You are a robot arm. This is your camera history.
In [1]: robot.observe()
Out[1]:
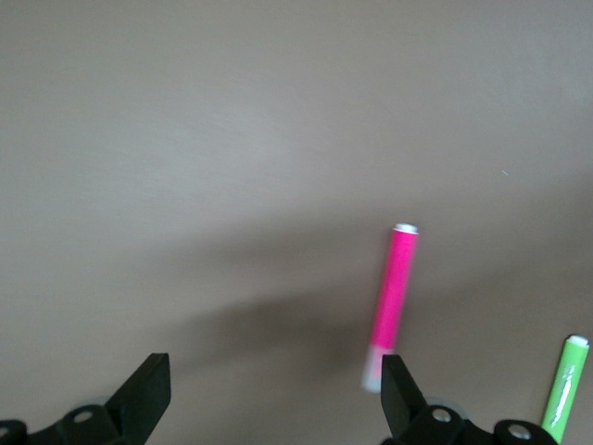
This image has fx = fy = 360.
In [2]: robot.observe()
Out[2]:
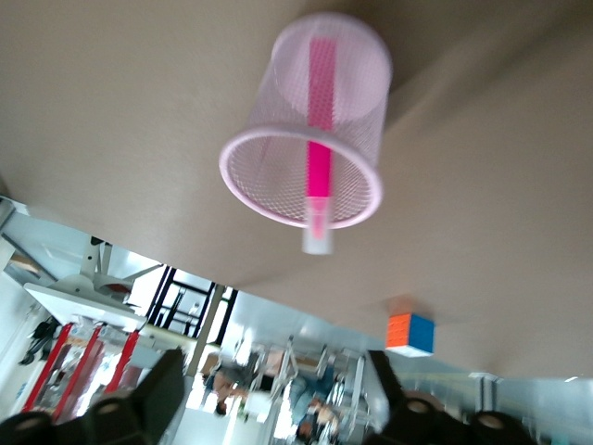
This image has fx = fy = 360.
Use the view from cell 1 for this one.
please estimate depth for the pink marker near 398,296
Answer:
28.4 cm.
